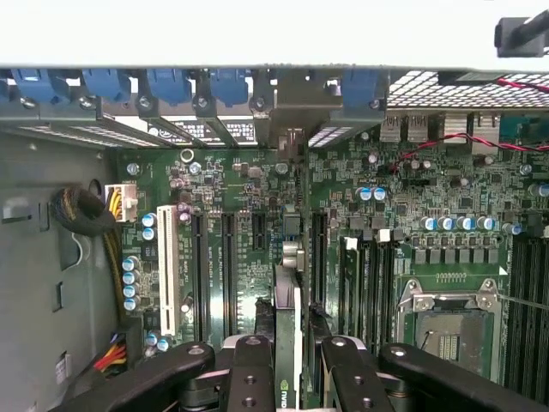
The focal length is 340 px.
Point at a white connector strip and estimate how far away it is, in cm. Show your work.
Pixel: (168, 269)
Edges: (166, 205), (170, 335)
Span in pixels = √((170 − 166)² + (335 − 205)²) = 130 px
Physical span ≈ 8.6 cm
Distance = focal length × physical span ÷ span in pixels = 340 × 8.6 ÷ 130 = 22.5 cm
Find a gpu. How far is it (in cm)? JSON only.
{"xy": [289, 287], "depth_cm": 14.4}
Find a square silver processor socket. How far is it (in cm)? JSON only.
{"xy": [449, 323], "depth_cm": 23.9}
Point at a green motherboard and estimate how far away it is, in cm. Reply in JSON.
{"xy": [249, 185], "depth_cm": 23.0}
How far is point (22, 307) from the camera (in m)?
0.15
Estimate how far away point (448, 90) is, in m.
0.16
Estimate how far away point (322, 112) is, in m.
0.12
